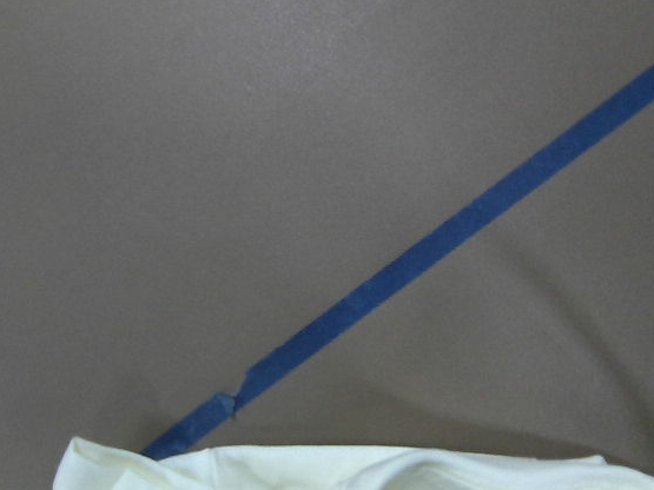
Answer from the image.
[request] What's the camera's distance to point [612, 260] in inches?
[reply] About 7.5 inches.
[request] Estimate the distance between the camera and point [337, 323]. Use inches.
[reply] About 7.8 inches.
[request] What distance is point [258, 398] from the camera at in inches?
[reply] About 7.8 inches.
